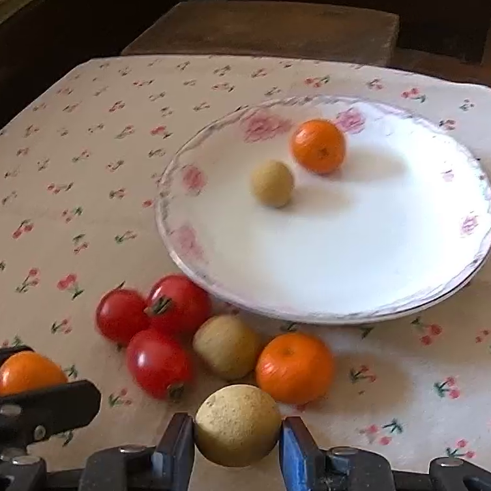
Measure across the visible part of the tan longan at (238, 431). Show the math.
Physical size ≈ 2.4 cm
Edge pixels: (238, 385), (238, 467)
Size in pixels = 467 − 385 = 82 px
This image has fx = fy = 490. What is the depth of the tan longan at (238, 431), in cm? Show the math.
Depth = focal length × physical size / size in pixels = 490 × 2.4 / 82 = 14.3 cm
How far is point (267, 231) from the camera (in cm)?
27.2
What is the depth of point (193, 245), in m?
0.250
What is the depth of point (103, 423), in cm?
22.3
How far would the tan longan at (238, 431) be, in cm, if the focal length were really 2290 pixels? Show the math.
Depth = focal length × physical size / size in pixels = 2290 × 2.4 / 82 = 67.0 cm
